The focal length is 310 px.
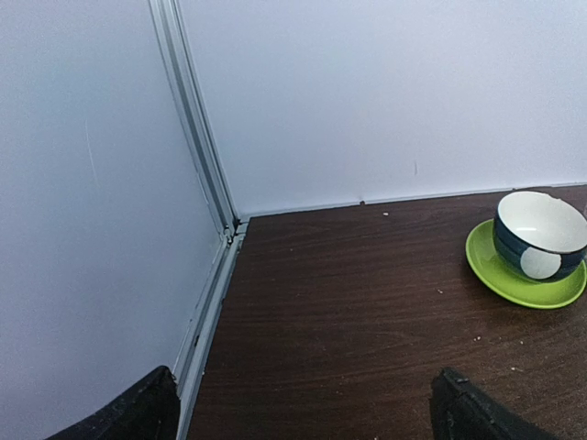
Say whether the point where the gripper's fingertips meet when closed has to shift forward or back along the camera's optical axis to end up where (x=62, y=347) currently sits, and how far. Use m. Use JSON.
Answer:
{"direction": "forward", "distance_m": 0.066}

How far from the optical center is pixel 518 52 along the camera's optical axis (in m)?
0.330

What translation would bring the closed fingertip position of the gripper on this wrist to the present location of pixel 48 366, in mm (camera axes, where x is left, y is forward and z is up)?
(167, 49, -37)

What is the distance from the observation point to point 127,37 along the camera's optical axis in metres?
0.258

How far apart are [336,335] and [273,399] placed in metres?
0.083

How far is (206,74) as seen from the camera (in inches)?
15.21

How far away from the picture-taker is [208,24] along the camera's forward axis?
345 mm

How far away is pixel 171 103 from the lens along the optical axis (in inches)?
14.12

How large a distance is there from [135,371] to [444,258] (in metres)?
0.342

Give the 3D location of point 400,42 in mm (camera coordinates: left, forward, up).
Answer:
(-134, 350, 252)

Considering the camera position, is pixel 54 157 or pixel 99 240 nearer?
pixel 54 157

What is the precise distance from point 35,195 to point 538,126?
0.634 metres

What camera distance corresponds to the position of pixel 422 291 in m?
0.298

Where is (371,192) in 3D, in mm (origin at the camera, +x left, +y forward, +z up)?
(-110, 478, 58)

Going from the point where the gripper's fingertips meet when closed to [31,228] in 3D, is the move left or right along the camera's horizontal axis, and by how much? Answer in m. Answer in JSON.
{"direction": "left", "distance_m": 0.179}

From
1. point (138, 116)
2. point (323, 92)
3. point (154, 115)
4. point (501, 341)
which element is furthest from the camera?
point (323, 92)

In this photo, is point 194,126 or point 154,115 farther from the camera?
point 194,126

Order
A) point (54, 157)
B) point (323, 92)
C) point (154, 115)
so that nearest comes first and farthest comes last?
point (54, 157) → point (154, 115) → point (323, 92)

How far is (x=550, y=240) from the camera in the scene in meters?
0.272

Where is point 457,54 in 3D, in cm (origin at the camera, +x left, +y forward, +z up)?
(-22.0, 34.9, 24.6)

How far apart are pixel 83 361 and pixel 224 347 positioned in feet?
0.452

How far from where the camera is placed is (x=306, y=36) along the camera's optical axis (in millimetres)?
355

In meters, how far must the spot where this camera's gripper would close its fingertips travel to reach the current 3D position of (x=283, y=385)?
0.167

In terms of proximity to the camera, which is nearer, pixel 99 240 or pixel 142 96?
pixel 99 240

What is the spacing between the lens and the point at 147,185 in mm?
301

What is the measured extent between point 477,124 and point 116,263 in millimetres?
499

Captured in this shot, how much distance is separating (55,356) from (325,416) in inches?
7.98
